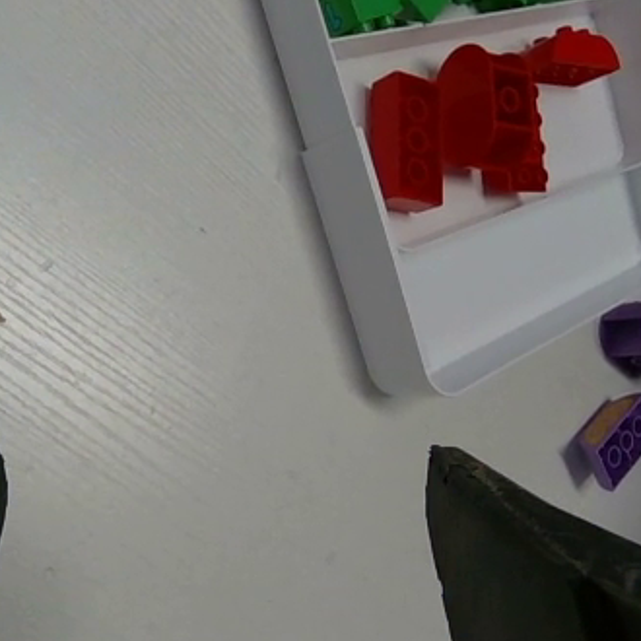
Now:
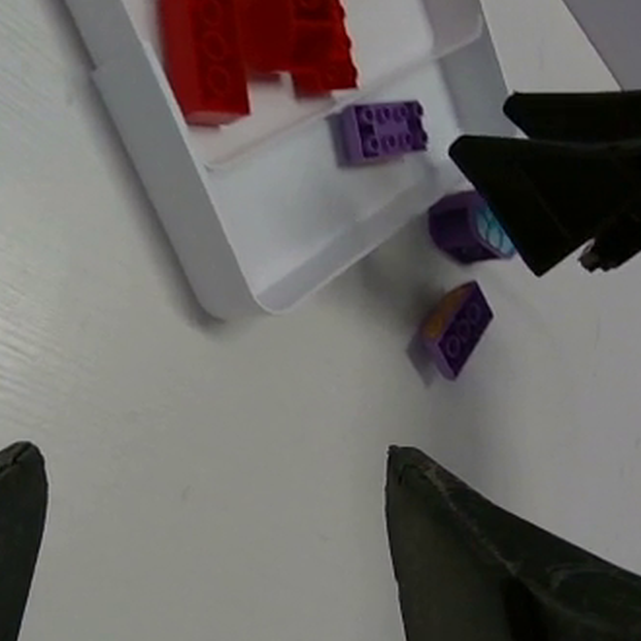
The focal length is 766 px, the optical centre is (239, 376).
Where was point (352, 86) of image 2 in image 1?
[541, 189]
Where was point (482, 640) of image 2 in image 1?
on the gripper
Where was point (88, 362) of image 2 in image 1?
[261, 416]
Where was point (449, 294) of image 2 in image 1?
[615, 402]
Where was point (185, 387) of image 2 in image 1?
[345, 455]
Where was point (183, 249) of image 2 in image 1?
[363, 323]
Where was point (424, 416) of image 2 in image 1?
hidden
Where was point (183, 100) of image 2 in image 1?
[384, 184]
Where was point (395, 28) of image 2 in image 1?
[587, 138]
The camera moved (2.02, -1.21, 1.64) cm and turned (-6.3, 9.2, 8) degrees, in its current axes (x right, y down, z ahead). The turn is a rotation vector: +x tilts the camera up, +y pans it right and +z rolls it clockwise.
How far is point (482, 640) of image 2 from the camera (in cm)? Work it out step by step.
In image 1: it moves with the camera, so can't triangulate
Depth ≈ 8.7 cm
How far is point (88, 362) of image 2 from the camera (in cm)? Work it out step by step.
In image 1: (261, 416)
Lens distortion: small
Without the rotation = (261, 416) rotated by (6.3, -9.2, -8) degrees = (137, 337)
Disparity in x = 137 − 88 = 49 px
Pixels from centre = 137 − 239 = -102 px
Depth = (focal length × move right − pixels from centre × move ahead) ÷ disparity = (766 × 2.02 − (-102) × 1.64) ÷ 49 = (1547.32 − (-167.28)) ÷ 49 = 1714.6 ÷ 49 = 35.0 cm
